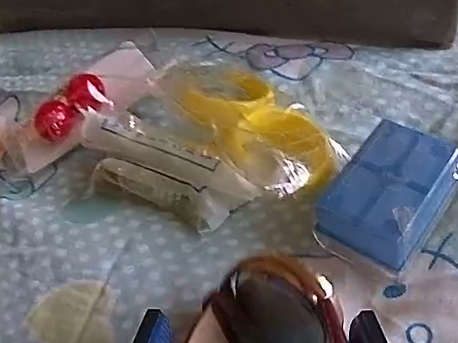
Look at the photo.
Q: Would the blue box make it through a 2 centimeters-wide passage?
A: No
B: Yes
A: A
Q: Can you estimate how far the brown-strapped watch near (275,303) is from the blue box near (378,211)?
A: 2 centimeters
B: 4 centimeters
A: B
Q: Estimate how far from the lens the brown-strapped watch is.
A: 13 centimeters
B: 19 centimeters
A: A
